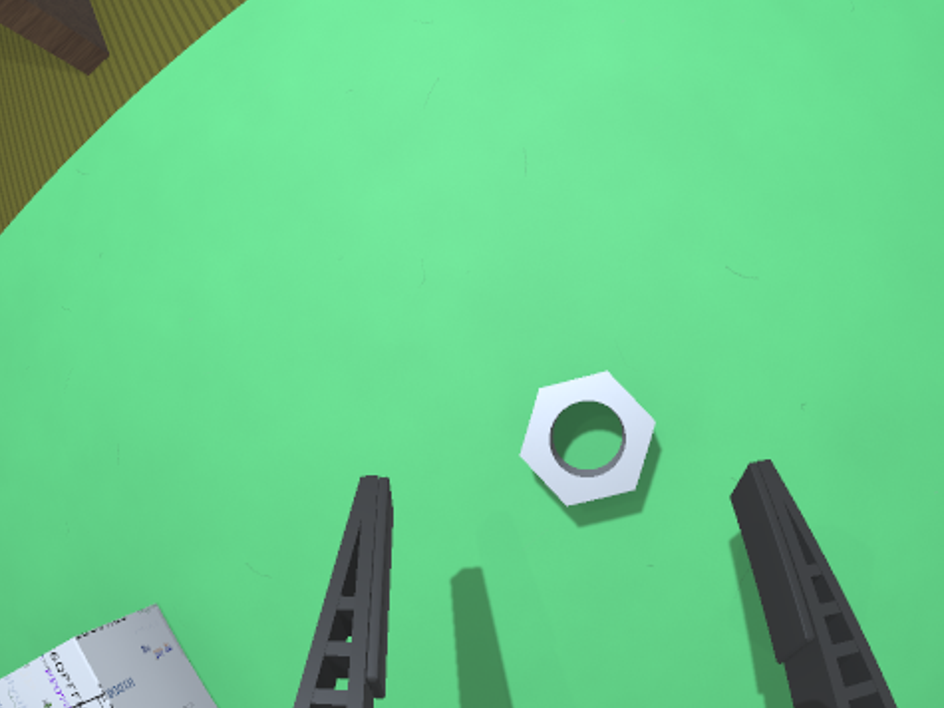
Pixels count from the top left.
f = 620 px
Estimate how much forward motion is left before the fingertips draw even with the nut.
1.7 cm
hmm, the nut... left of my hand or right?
Right
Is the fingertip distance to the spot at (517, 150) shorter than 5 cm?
No
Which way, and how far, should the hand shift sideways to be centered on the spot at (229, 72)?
11.0 cm left
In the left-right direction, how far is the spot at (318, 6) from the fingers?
7.4 cm left
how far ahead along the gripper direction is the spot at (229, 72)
15.7 cm
